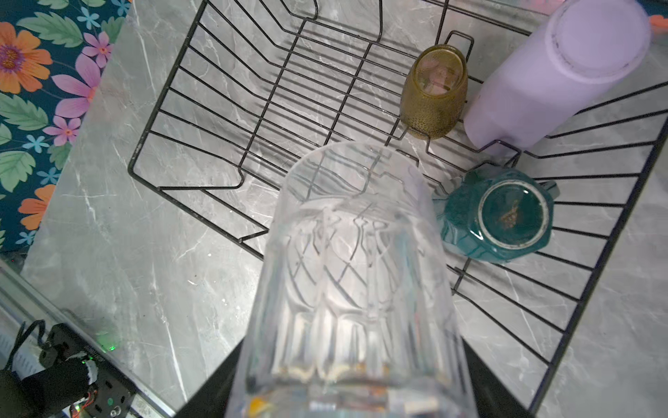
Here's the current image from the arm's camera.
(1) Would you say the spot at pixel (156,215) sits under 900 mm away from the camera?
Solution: Yes
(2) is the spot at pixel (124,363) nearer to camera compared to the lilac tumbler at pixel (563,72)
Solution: No
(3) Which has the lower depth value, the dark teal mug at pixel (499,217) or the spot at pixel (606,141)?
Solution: The dark teal mug at pixel (499,217)
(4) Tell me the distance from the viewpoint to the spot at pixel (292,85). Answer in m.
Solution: Approx. 0.364 m
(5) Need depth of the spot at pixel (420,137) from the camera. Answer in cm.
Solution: Approx. 30.4 cm
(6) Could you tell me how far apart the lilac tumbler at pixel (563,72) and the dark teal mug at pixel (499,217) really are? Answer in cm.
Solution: Approx. 9.9 cm
